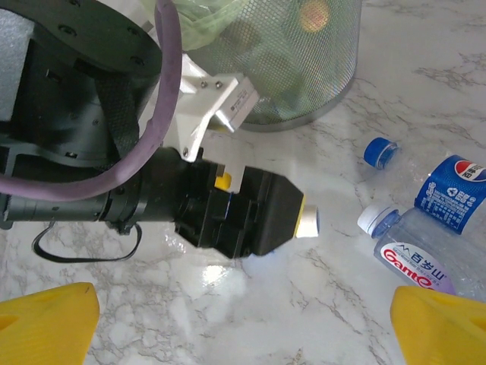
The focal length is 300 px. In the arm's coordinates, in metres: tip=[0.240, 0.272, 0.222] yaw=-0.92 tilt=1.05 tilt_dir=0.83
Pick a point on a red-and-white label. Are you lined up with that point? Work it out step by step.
Red-and-white label: at (410, 255)
Where the gripper would land if it went straight down: (319, 355)
Gap right in the image ≈ 0.082 m
Gap up in the image ≈ 0.062 m
Image right, in the arm's axes = (cos(yaw), sin(yaw)) = (cos(-0.92), sin(-0.92)) = (0.606, -0.796)
Image up, in the arm's axes = (-sin(yaw), cos(yaw)) = (0.796, 0.606)
Move = gap right × image right + gap up × image up = 0.082 × (0.606, -0.796) + 0.062 × (0.796, 0.606) = (0.099, -0.028) m
Target = tip + move = (0.240, 0.272) + (0.099, -0.028) = (0.339, 0.244) m
Distance to move = √(0.099² + (-0.028)²) = 0.103 m
Lined up (within 0.02 m)? 0.103 ≥ 0.02, so no
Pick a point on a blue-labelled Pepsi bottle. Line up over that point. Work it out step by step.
Blue-labelled Pepsi bottle: at (456, 191)
Where the gripper would land if it went straight down: (319, 355)
Gap right in the image ≈ 0.128 m
Gap up in the image ≈ 0.106 m
Image right, in the arm's axes = (cos(yaw), sin(yaw)) = (cos(-0.92), sin(-0.92)) = (0.606, -0.796)
Image up, in the arm's axes = (-sin(yaw), cos(yaw)) = (0.796, 0.606)
Move = gap right × image right + gap up × image up = 0.128 × (0.606, -0.796) + 0.106 × (0.796, 0.606) = (0.162, -0.038) m
Target = tip + move = (0.240, 0.272) + (0.162, -0.038) = (0.402, 0.234) m
Distance to move = √(0.162² + (-0.038)²) = 0.166 m
Lined up before the move (within 0.02 m)? 0.166 ≥ 0.02, so no
